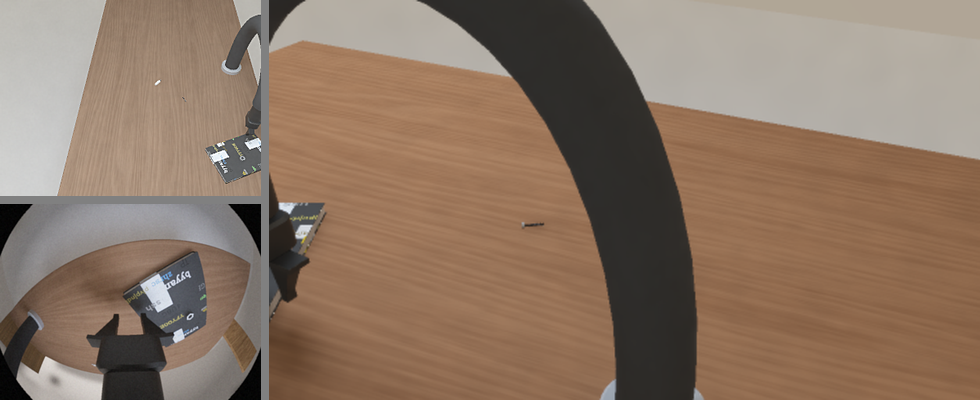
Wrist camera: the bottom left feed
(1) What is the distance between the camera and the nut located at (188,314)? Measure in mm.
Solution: The depth is 144 mm.
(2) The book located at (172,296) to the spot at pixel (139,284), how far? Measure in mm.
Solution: About 60 mm apart.
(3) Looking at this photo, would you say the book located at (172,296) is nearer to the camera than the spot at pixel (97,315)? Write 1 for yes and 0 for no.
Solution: 1
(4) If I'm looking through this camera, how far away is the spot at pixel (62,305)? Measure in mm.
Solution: The spot at pixel (62,305) sits about 153 mm away.
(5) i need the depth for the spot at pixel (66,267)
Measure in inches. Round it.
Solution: Roughly 4 in from the viewpoint.
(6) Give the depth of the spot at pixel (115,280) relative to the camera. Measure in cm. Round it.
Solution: Roughly 13 cm from the viewpoint.
